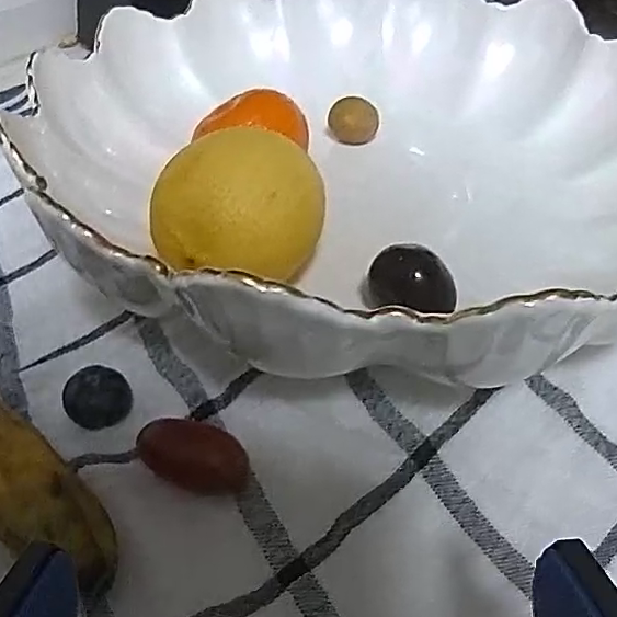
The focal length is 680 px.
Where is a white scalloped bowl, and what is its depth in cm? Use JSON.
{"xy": [403, 221], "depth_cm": 26.4}
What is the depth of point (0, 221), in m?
0.283
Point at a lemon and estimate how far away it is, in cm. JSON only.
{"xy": [237, 201], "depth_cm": 19.1}
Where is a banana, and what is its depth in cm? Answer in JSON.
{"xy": [14, 470], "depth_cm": 16.1}
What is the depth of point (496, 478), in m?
0.185
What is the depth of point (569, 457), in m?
0.189
